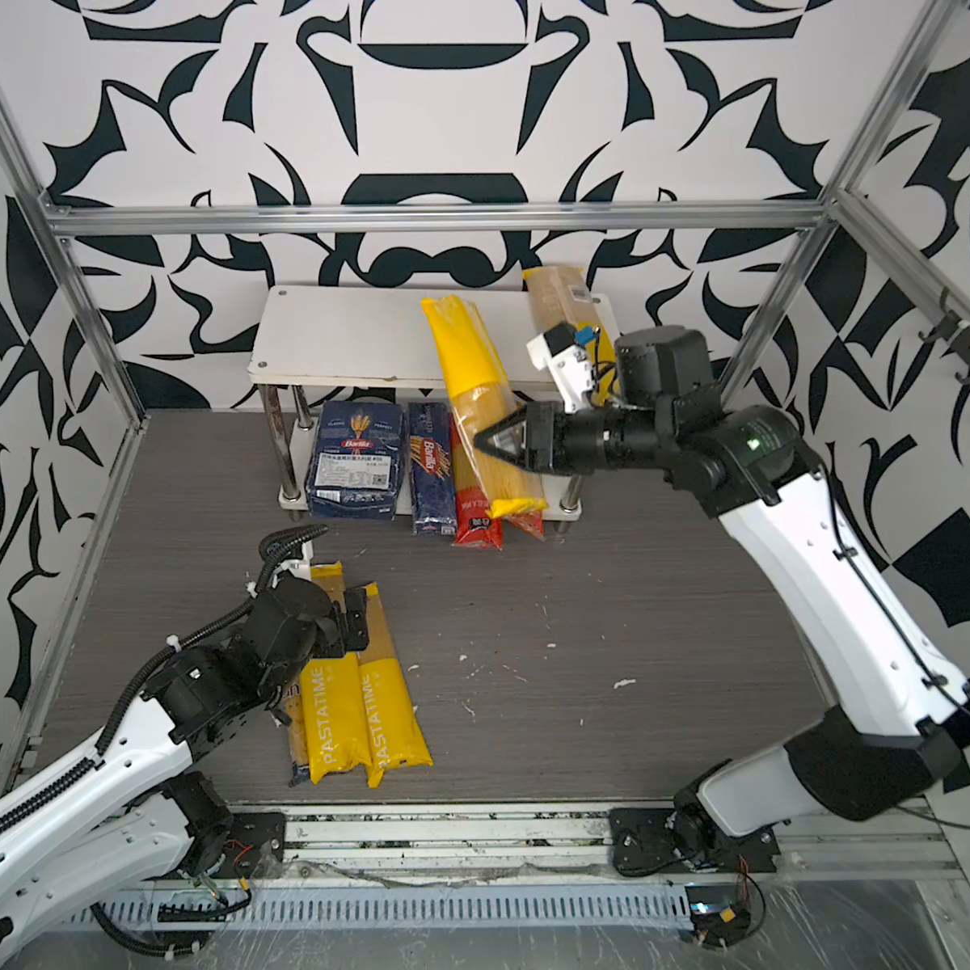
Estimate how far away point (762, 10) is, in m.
0.761
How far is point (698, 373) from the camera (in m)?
0.484
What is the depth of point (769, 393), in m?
1.110
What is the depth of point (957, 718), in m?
0.401
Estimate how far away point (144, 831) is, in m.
0.603
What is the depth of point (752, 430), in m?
0.455
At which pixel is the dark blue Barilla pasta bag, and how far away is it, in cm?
(355, 446), 99.6 cm
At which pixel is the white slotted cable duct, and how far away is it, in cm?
(242, 907), 70.9 cm
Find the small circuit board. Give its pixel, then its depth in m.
(720, 911), 0.712 m
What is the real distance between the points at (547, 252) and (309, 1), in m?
0.493
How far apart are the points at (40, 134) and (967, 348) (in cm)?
121.5
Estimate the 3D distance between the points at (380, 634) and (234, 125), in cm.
75.8
